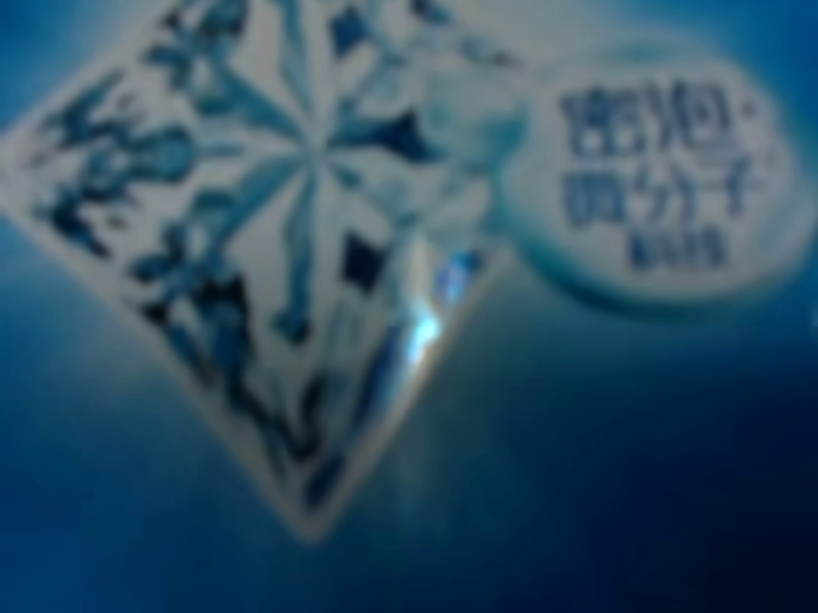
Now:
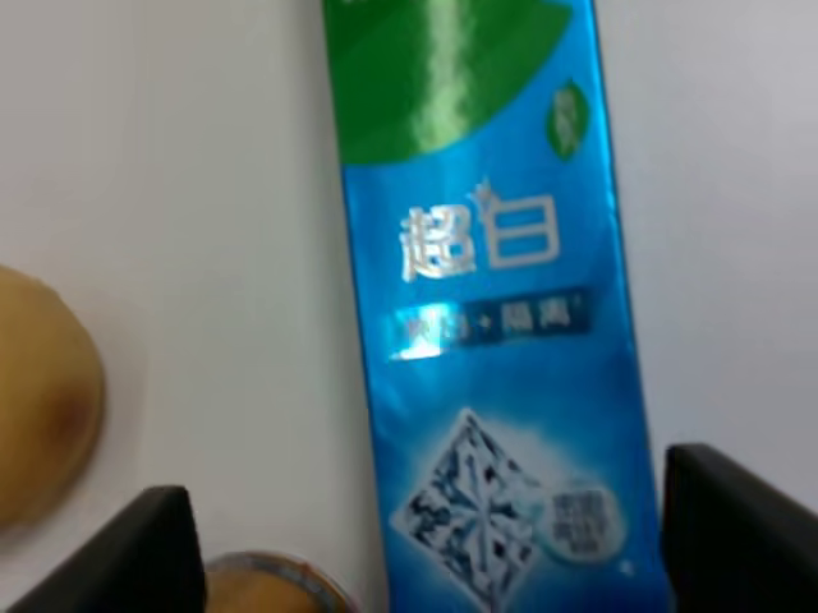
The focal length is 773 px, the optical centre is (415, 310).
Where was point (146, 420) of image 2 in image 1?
out of view
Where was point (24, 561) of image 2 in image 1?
out of view
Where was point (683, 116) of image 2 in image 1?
out of view
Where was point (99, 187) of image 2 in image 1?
out of view
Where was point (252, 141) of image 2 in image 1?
out of view
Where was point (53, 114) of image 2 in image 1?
out of view
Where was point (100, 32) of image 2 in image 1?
out of view
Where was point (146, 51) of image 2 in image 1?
out of view
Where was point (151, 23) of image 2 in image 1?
out of view
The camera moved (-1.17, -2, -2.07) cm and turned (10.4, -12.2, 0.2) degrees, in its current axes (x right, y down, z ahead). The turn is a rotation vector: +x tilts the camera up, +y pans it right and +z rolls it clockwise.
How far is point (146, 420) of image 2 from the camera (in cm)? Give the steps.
In image 1: out of view, so can't triangulate
Depth by eye ≈ 21.4 cm
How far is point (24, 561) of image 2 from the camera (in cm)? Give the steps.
In image 1: out of view, so can't triangulate
Depth by eye ≈ 21.6 cm
